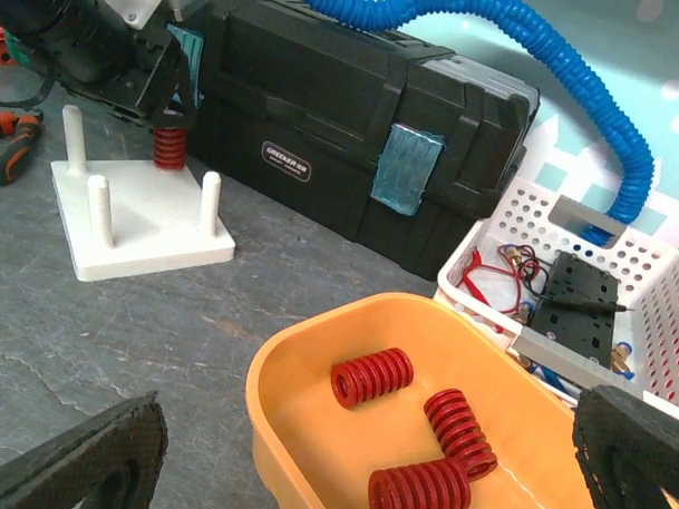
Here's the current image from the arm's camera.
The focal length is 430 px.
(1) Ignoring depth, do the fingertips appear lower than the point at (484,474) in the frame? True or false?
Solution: false
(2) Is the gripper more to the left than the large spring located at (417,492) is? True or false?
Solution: true
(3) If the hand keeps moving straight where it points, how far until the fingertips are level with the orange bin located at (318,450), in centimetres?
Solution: 11.1
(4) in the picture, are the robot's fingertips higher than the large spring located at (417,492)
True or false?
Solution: true
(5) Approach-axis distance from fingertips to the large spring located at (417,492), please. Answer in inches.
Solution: 3.1
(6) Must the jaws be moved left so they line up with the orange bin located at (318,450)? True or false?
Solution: true
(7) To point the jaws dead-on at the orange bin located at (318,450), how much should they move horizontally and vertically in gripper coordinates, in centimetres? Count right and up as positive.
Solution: [-2.4, -14.4]
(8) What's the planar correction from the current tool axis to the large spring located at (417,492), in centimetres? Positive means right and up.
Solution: [3.1, -13.6]
